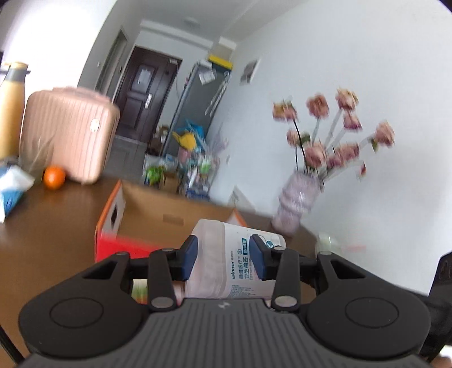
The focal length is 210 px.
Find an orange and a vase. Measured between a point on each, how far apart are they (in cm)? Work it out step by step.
Orange: pixel (54, 177), depth ~ 40.5 cm
Vase: pixel (296, 204), depth ~ 74.0 cm
Gap across the image ~ 69.9 cm
Depth gap = 74.0 - 40.5 = 33.5 cm
Straight-line distance = sqrt(gap across the image**2 + depth gap**2) = sqrt(69.9**2 + 33.5**2) = 77.5 cm
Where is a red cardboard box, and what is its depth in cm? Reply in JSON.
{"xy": [158, 218], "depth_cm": 53.4}
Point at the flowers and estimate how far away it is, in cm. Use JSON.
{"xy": [348, 152], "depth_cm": 59.3}
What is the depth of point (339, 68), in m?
0.932
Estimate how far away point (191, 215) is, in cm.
56.4
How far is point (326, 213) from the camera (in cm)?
86.7
